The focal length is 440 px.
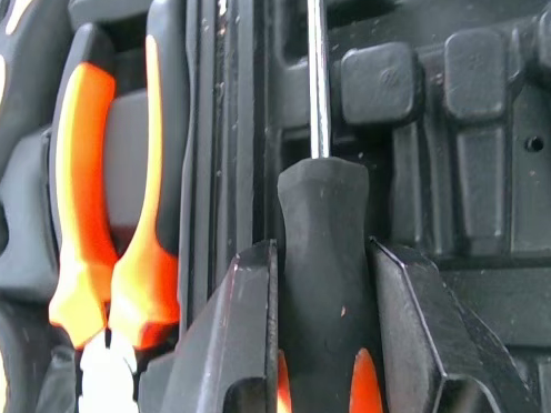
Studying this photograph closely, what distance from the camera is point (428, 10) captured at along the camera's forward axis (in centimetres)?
10.7

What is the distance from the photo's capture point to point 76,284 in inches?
4.88

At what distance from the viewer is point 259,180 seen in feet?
0.35

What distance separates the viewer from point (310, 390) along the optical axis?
7.5cm

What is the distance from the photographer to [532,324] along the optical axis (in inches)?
3.35

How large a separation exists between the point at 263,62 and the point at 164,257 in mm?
56

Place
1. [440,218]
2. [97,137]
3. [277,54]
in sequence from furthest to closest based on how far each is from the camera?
1. [97,137]
2. [277,54]
3. [440,218]

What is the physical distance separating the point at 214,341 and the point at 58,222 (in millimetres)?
90

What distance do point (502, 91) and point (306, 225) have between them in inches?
1.87

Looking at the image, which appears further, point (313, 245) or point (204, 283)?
point (204, 283)

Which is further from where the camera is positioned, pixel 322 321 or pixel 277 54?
pixel 277 54

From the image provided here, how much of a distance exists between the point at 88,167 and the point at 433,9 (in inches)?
4.19

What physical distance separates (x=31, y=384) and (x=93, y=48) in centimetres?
10.7

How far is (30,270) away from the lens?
136 mm

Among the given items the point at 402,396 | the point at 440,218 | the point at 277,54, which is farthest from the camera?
the point at 277,54

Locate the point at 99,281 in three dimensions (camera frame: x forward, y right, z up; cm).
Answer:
(12.5, -5.0, -2.1)

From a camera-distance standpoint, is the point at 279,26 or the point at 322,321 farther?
the point at 279,26

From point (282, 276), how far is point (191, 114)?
5.2cm

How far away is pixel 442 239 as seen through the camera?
0.303 ft

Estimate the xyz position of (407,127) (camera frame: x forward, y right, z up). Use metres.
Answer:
(0.097, 0.029, 0.017)

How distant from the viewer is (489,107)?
8.7 centimetres

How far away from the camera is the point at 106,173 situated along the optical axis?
0.14m

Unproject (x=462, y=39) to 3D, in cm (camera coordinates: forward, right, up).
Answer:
(9.3, 4.0, 3.5)
